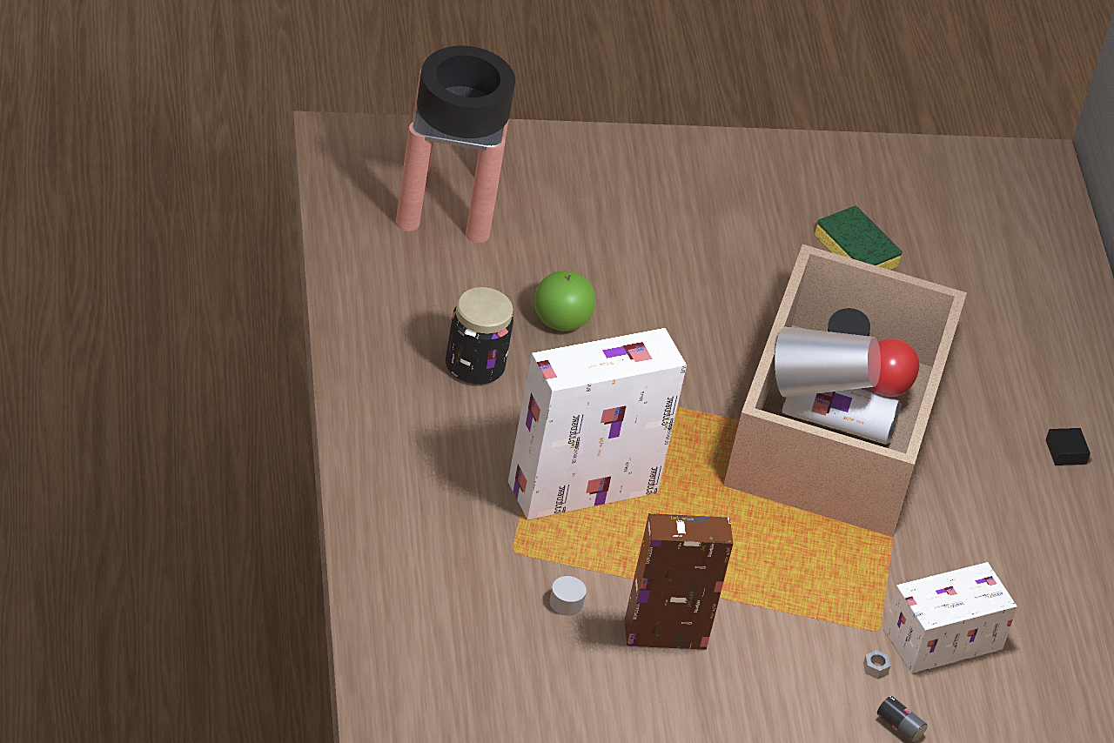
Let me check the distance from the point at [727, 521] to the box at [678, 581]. 0.08 m
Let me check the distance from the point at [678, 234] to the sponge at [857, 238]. 0.22 m
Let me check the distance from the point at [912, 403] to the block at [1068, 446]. 0.19 m
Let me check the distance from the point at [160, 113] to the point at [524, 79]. 0.57 m
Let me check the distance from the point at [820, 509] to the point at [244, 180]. 1.52 m
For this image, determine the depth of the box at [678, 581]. 3.81 m
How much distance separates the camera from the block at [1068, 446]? 4.16 m
